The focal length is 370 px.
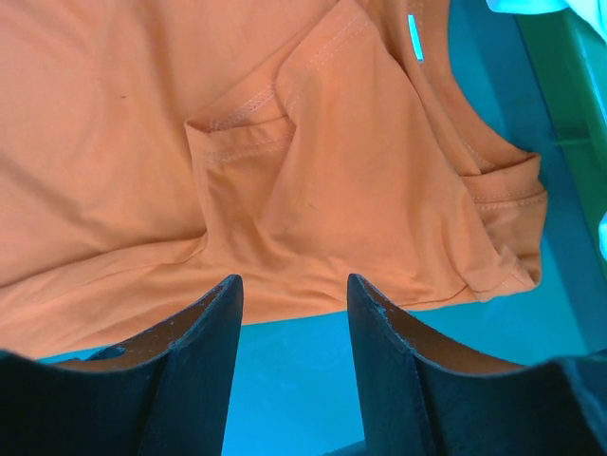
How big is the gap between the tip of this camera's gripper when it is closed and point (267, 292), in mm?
114

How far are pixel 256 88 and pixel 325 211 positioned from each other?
8.9cm

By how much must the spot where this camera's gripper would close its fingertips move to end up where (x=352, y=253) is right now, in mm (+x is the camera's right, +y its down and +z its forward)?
(37, -5, 102)

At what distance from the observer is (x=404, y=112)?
0.760ft

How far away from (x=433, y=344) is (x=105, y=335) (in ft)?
0.863

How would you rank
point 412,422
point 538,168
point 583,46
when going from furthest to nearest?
point 538,168, point 583,46, point 412,422

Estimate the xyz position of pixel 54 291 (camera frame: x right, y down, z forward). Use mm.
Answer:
(-181, 44, 267)

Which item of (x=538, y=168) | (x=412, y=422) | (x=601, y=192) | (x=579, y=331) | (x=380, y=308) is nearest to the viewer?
(x=412, y=422)

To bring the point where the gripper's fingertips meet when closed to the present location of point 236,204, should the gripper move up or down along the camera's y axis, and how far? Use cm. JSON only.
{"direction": "up", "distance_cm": 3.8}

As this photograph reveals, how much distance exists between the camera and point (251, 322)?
0.265 m

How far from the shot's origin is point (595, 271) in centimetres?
24.7

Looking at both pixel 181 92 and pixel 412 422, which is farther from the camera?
pixel 181 92

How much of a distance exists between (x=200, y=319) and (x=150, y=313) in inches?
7.60

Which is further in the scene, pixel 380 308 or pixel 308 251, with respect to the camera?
pixel 308 251

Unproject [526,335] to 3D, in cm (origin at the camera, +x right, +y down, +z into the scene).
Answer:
(15.7, 7.3, 25.8)

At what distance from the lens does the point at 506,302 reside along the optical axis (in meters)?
0.255

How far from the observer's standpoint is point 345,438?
28.3 cm

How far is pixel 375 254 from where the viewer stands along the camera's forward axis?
0.248 m

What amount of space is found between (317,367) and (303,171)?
142 mm

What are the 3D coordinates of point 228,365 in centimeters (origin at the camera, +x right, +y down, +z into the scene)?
(-2.4, 4.2, 11.7)

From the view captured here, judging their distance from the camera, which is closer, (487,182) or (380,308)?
(380,308)

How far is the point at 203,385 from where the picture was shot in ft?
0.283

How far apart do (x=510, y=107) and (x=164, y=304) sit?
0.264 meters

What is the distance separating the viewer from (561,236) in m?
0.244

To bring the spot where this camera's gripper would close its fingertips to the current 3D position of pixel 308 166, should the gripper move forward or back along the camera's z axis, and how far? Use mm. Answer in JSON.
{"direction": "forward", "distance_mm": 91}

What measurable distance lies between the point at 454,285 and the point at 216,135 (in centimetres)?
18.0

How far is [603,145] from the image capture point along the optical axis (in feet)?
0.581
